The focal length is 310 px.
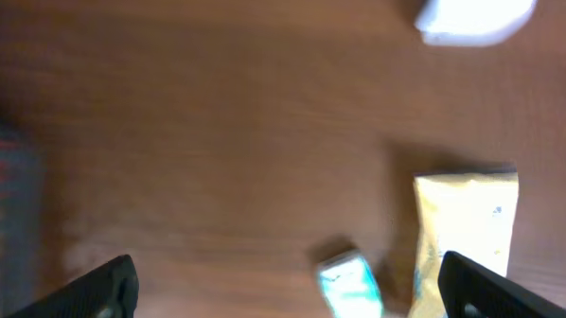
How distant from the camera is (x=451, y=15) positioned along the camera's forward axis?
31.5cm

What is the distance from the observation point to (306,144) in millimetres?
347

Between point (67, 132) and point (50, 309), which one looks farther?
point (67, 132)

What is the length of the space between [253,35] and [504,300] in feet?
1.09

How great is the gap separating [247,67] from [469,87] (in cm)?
24.9

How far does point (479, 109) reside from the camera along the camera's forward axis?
0.34m

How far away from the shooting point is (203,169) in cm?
35.4

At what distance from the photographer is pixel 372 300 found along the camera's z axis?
0.34 metres

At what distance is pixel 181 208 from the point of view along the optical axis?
358 mm

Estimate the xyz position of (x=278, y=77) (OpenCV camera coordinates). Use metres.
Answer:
(-0.005, -0.091, 0.343)

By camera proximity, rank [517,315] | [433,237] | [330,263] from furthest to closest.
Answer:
[330,263]
[433,237]
[517,315]

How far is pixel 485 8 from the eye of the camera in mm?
299

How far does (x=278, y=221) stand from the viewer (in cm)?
35.4

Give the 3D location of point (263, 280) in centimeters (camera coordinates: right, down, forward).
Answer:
(-2.3, 14.3, 36.0)

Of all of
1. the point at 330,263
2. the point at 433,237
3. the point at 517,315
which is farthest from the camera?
the point at 330,263

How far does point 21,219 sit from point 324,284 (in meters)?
0.36

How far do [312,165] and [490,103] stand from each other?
0.21m

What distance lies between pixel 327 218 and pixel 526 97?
26.2 centimetres

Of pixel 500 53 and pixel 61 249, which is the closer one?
pixel 500 53

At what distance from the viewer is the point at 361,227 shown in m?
0.35

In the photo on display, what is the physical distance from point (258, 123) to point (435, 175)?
207 millimetres

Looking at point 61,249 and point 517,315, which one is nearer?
point 517,315

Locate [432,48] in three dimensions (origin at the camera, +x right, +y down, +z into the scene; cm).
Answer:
(16.5, -12.2, 33.4)
